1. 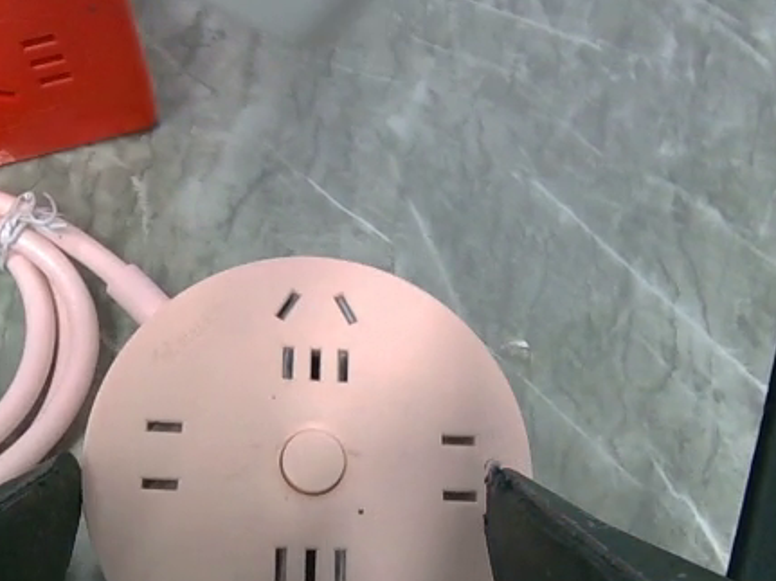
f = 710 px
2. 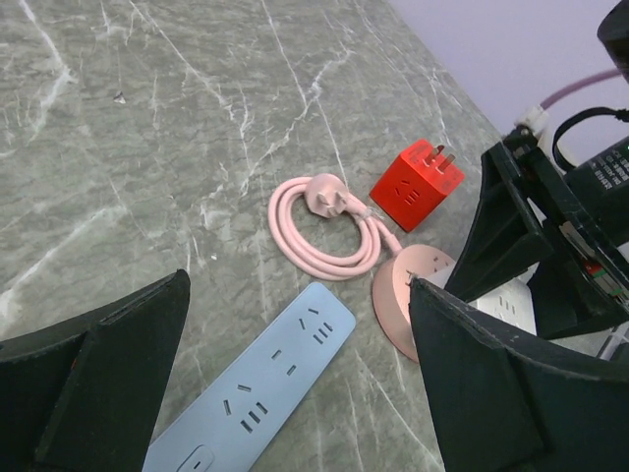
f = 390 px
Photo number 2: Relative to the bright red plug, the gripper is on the left.
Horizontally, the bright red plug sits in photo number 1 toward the left.
